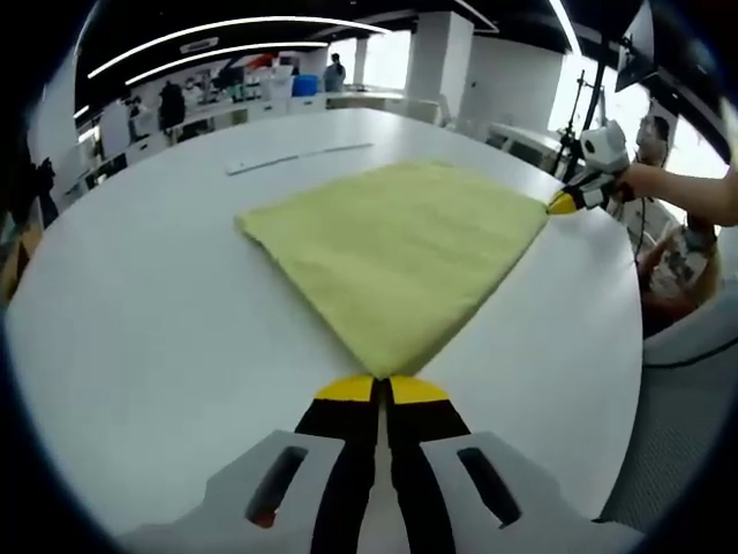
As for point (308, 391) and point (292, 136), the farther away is point (292, 136).
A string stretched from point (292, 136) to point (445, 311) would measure 21 inches.
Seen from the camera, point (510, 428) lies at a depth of 4 inches.
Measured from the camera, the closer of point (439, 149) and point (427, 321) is point (427, 321).
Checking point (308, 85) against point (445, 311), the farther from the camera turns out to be point (308, 85).
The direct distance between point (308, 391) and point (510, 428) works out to 5 inches.
